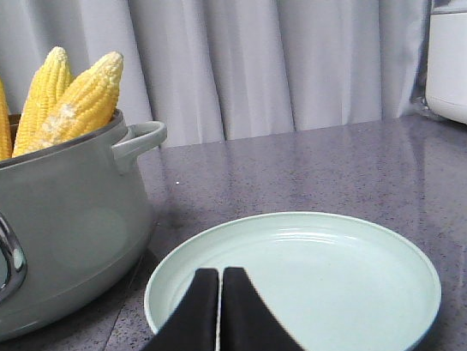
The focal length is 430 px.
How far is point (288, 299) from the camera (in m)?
0.310
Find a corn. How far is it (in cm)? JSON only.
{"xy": [52, 79], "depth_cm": 42.7}
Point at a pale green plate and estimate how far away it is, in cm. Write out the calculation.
Location: (347, 285)
Opposite edges: (170, 253), (431, 321)
Size in the image = √((431 − 170)² + (321 − 253)²) = 270 px
Physical size ≈ 19.7 cm
Distance from the camera = focal length × physical size / size in the image = 430 × 19.7 / 270 = 31.4 cm
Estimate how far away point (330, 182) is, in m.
0.527
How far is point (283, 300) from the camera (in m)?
0.311
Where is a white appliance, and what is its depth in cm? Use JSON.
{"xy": [459, 93], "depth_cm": 60.3}
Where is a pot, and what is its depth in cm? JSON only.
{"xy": [48, 225], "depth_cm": 28.7}
